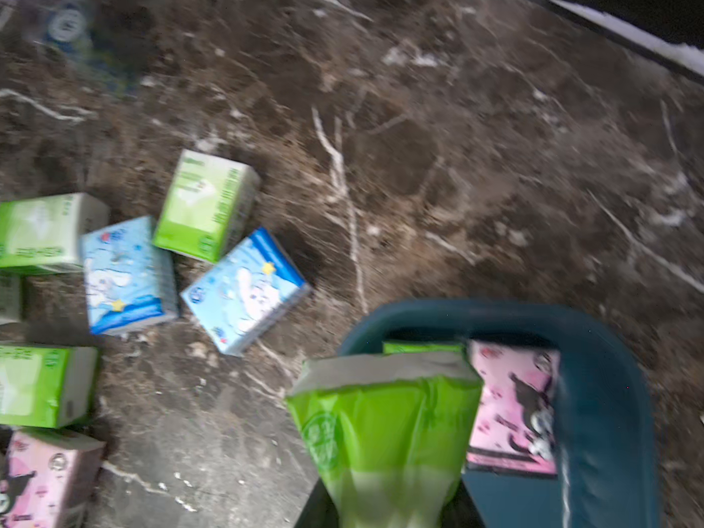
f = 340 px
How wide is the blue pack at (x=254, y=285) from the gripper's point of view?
0.07 meters
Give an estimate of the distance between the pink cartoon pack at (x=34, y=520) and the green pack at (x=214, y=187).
0.24 meters
